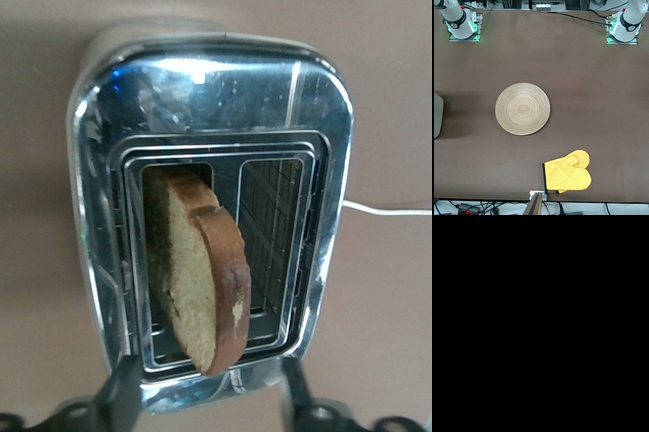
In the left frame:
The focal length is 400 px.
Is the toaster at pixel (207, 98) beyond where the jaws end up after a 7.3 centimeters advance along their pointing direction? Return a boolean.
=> false
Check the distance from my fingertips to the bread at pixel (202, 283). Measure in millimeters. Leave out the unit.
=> 48
